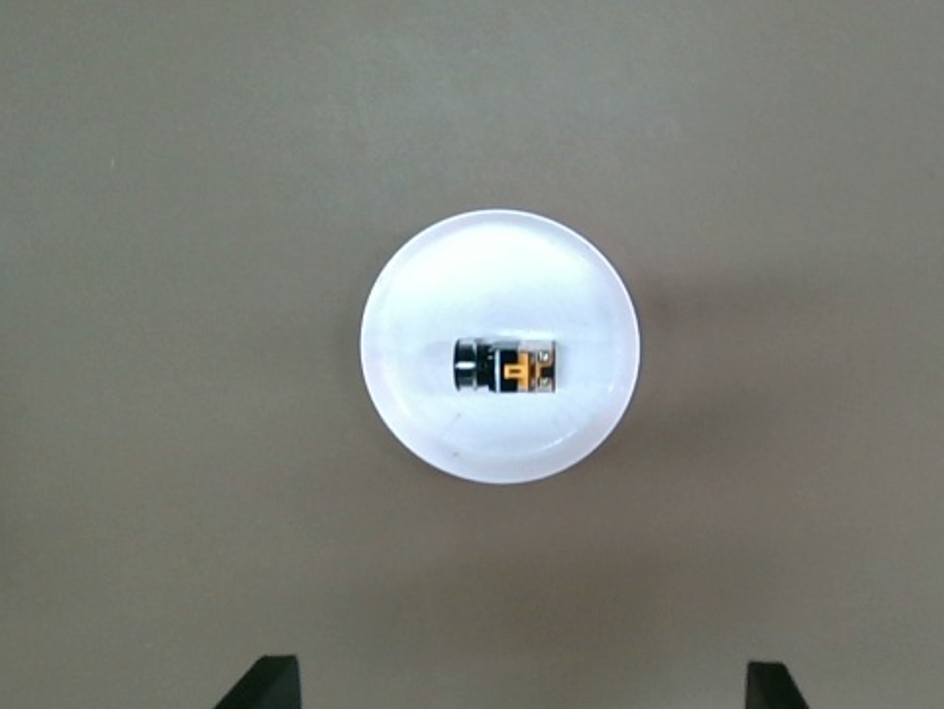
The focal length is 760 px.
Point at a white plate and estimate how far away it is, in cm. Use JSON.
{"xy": [485, 273], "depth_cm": 50.5}
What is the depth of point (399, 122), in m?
0.48
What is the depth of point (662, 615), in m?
0.58
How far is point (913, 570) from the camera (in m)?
0.58
